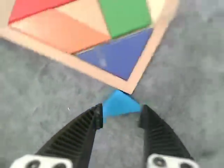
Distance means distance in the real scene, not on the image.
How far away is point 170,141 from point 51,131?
0.113 m

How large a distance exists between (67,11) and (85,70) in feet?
0.158

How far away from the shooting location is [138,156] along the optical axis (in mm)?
173

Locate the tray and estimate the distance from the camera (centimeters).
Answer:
(63,57), 13.2 centimeters

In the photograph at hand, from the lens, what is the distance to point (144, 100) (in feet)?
0.521

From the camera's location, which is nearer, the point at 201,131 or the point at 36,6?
the point at 36,6

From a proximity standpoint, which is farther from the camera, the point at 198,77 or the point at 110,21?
the point at 198,77

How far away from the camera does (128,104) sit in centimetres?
14.8

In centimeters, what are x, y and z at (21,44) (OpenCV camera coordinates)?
(-6.9, -2.9, 12.6)

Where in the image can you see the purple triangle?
(115,56)

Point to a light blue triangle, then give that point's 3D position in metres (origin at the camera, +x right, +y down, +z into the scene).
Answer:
(120,102), at (0.010, 0.019, 0.147)

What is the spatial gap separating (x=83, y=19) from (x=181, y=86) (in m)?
0.111

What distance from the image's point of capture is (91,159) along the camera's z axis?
0.167 meters

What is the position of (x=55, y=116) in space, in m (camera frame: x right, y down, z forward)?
(-0.052, 0.033, 0.152)

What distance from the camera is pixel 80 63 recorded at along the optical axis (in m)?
0.135

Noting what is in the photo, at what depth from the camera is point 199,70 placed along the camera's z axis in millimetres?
157

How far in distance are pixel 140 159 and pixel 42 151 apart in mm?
127

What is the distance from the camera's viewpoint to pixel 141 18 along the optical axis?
0.429 feet

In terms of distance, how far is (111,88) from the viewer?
0.499ft

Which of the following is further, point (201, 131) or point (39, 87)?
point (201, 131)
